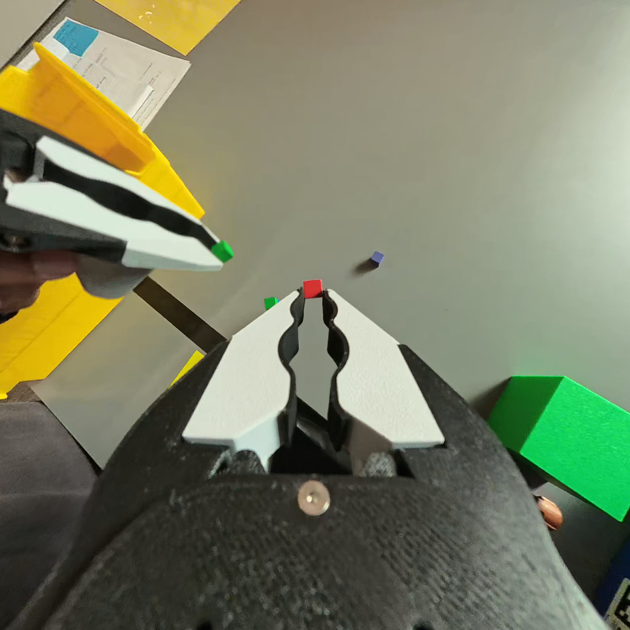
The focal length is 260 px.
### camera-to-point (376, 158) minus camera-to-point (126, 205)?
The gap is 14.3 cm.

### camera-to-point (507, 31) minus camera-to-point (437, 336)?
The gap is 5.9 cm.

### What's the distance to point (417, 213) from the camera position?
28.0 cm or so.

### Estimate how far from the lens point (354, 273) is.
27.6 cm or so.

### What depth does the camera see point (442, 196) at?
It's 28.0 cm away.

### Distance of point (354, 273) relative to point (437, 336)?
They're about 10.1 cm apart.

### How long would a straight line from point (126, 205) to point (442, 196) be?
Roughly 28.2 cm in a straight line.

